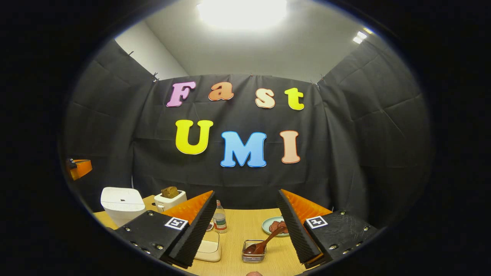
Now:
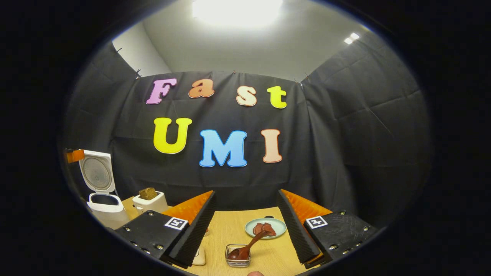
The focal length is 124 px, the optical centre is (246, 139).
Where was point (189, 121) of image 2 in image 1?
[211, 123]
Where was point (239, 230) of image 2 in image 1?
[256, 227]
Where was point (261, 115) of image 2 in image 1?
[279, 117]
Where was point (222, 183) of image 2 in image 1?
[242, 183]
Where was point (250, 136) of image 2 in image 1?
[269, 137]
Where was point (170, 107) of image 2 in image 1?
[191, 109]
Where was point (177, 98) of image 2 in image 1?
[197, 101]
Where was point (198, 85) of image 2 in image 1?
[217, 88]
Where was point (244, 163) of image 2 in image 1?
[263, 163]
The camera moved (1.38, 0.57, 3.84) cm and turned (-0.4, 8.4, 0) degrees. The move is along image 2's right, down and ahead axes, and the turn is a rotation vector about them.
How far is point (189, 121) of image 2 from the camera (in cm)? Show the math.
Match in image 1: (211, 123)
Lens distortion: too large to triangulate
Depth by eye ≈ 91.7 cm
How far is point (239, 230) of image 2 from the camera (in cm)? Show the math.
Match in image 1: (256, 227)
Lens distortion: too large to triangulate
Depth by eye ≈ 45.7 cm
